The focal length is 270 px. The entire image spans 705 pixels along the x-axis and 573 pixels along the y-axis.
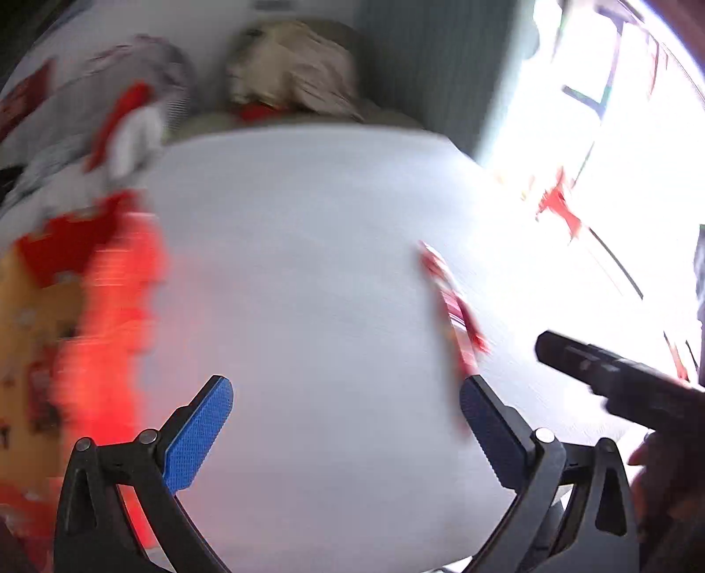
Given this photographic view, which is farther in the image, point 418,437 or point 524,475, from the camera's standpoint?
point 418,437

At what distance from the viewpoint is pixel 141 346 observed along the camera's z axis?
18.0 cm

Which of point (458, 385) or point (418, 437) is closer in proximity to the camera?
point (418, 437)

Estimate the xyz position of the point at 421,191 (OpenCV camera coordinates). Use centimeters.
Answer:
(12.2, -17.5, 39.4)

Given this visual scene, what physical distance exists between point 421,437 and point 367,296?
0.437ft

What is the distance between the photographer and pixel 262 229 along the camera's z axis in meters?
0.296

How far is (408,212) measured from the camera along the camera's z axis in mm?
348

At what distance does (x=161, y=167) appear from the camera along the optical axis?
0.400 metres

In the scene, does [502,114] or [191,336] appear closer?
[191,336]

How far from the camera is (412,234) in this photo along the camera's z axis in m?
0.318

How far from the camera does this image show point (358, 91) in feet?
3.422

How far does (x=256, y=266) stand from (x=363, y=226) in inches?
5.35

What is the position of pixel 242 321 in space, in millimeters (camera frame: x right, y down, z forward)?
(-87, 17, 219)

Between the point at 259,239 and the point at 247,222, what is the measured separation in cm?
3.9

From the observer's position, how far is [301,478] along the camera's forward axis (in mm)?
150

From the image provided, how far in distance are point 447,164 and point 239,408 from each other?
1.867 feet

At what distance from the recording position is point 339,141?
19.49 inches
